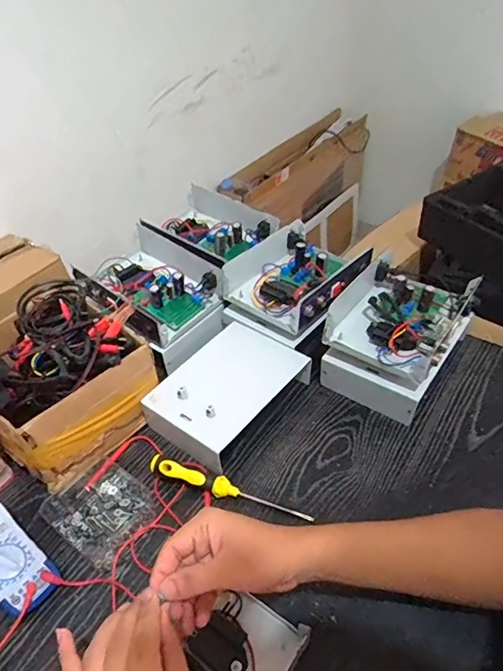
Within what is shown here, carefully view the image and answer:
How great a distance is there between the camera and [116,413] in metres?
0.612

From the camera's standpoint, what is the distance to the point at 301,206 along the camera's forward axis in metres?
1.931

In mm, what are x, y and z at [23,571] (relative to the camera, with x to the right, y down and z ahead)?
(-251, 261, 479)

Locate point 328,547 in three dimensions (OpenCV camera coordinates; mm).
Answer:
(65, 181, 385)

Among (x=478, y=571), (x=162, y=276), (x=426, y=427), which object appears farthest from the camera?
(x=162, y=276)

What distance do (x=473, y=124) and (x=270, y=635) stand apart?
5.779ft

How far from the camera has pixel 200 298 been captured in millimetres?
768

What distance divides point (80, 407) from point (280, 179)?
1.442m

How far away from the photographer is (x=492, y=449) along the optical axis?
0.642 m

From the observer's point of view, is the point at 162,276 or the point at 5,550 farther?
the point at 162,276

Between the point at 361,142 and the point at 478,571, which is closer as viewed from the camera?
the point at 478,571

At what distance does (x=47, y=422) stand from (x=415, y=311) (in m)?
0.526

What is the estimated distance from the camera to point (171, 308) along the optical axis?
0.755 meters

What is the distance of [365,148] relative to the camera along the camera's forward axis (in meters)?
2.195

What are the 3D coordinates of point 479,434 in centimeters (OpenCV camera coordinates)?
(31.4, 13.9, 65.2)

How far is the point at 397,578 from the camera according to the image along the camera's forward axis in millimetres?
407

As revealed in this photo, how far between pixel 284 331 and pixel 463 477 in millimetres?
315

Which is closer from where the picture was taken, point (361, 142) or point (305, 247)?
point (305, 247)

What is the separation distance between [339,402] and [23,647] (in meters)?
0.500

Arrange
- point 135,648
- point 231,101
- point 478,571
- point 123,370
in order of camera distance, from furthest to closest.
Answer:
point 231,101, point 123,370, point 478,571, point 135,648

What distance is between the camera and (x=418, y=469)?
61.4 cm

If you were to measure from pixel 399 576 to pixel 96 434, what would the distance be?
1.310 feet

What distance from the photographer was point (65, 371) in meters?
0.546
